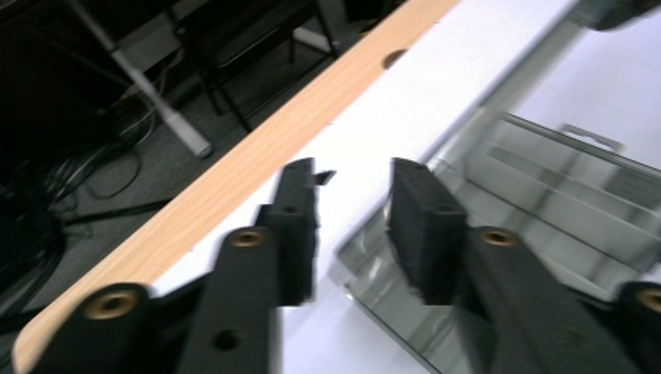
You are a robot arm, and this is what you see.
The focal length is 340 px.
From the lens, point (250, 201) is about 35.3 centimetres away.
The camera sees point (373, 116) at a depth of 37.7 centimetres.
Going straight from point (250, 201) to point (109, 212) covers 131.2 centimetres.
Measured from the camera, point (328, 321) is 26.5 centimetres away.
Along the camera's viewing axis, point (166, 86) is 175.3 centimetres out.
